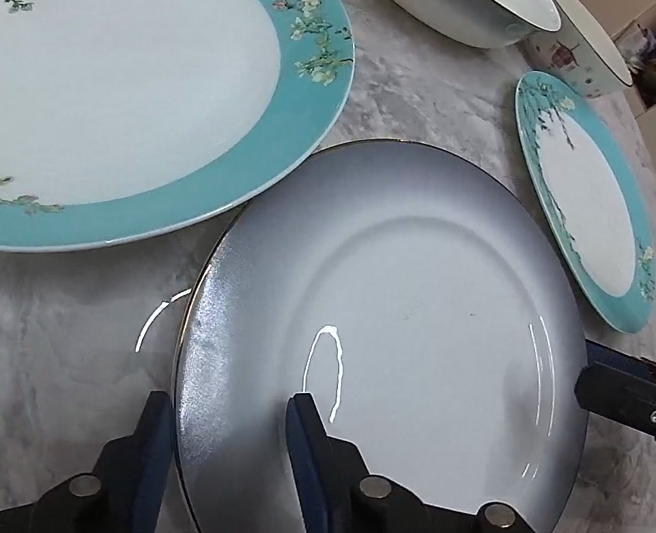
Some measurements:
**With the surface at (398, 235) as zero, what's the depth of the surface at (368, 15) (mm)?**
100 mm.

**With the surface at (83, 113) as zero, what's the depth of the surface at (164, 41) (mm)?**
25 mm.

**With the surface at (100, 305) as zero, what's the depth of the surface at (481, 116) (mm)?**
124 mm.

**Find the distance between the surface at (35, 373) and the camera. Give it in mm.**
110 mm.

**I need the actual distance from the surface at (481, 116) to the surface at (164, 41), not the on-screen one. Give it in mm.**
193 mm.

